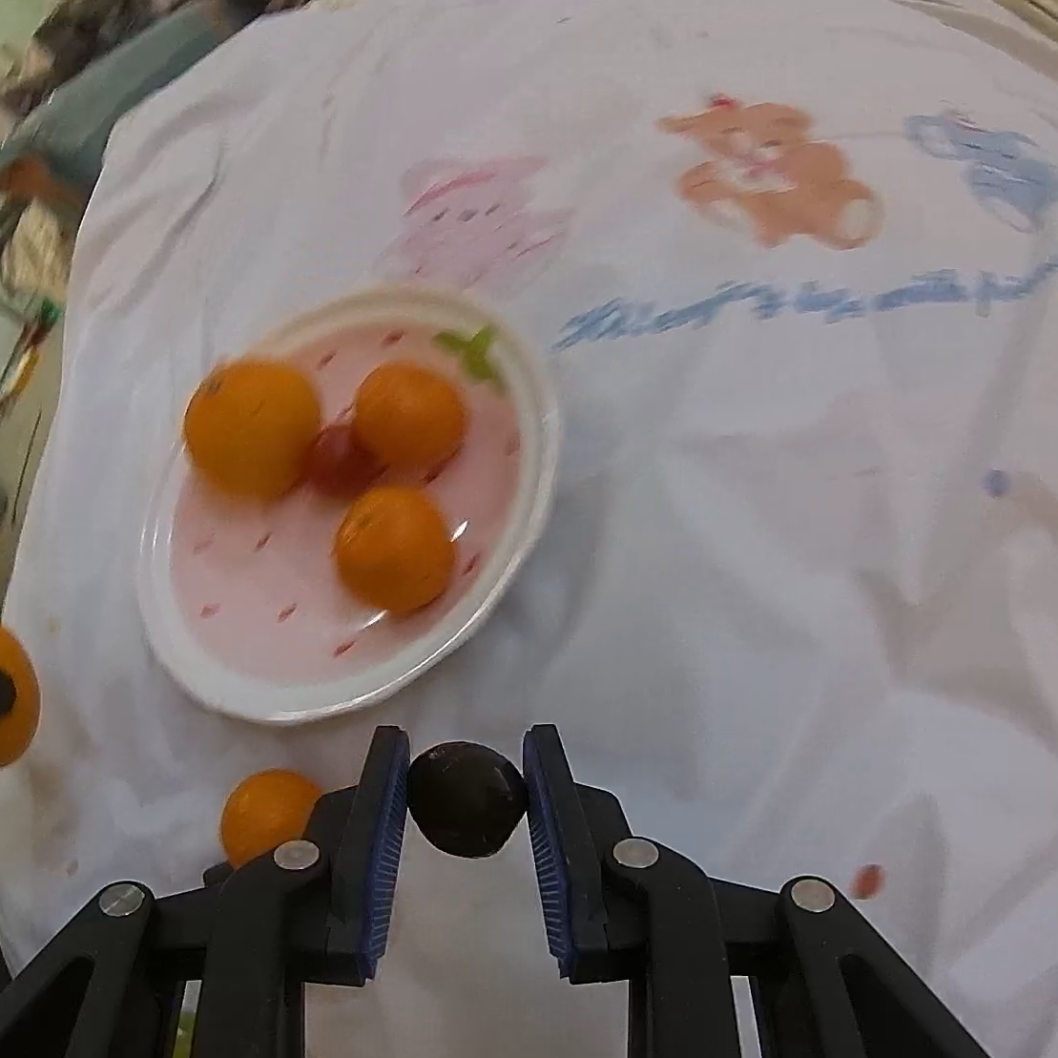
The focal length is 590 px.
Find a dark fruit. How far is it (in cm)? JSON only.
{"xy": [466, 789], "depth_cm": 11.3}
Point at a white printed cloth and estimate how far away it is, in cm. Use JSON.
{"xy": [889, 574], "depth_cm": 15.0}
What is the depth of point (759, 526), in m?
0.165
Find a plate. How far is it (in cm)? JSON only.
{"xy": [248, 612], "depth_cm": 24.1}
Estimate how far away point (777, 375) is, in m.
0.178
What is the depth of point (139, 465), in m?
0.287
